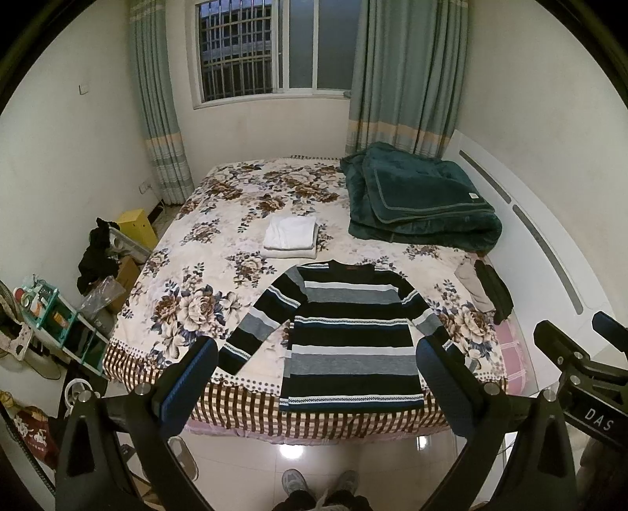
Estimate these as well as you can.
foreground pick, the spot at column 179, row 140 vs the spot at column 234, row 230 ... the spot at column 234, row 230
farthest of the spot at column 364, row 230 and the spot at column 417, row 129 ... the spot at column 417, row 129
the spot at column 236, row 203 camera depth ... 1.4 metres
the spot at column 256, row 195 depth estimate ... 1.4 metres
